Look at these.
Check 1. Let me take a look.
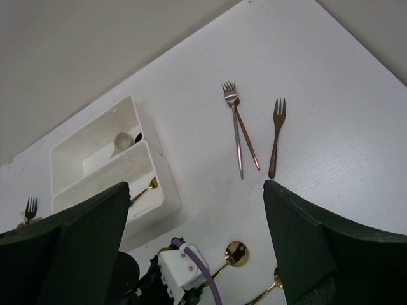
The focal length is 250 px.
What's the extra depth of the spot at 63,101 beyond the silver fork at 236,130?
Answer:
0.220 m
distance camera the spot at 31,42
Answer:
0.580 m
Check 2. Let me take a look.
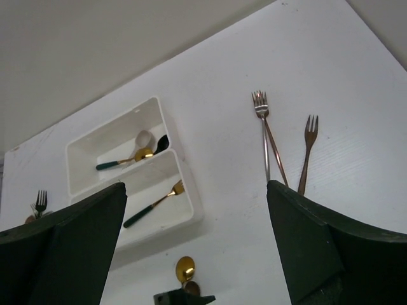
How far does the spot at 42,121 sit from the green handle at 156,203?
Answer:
0.495 m
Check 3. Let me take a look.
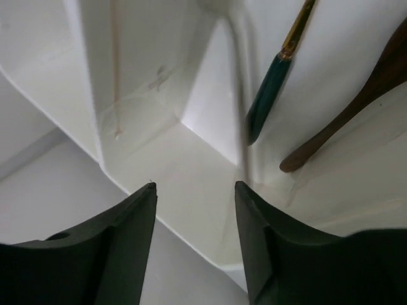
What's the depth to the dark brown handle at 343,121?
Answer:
0.152 m
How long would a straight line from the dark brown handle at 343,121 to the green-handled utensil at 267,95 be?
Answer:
0.049 m
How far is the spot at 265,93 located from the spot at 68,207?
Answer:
0.671 m
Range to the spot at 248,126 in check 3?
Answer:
0.193 m
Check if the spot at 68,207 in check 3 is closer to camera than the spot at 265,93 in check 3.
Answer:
no
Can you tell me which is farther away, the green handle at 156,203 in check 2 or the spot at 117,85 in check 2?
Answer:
the spot at 117,85 in check 2
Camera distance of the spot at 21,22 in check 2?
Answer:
0.508 m
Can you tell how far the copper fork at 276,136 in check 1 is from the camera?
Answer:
0.482 m
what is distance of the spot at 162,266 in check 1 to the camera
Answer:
0.336 m
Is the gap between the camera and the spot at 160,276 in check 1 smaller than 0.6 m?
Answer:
yes
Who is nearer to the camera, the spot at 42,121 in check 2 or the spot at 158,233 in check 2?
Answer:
the spot at 158,233 in check 2
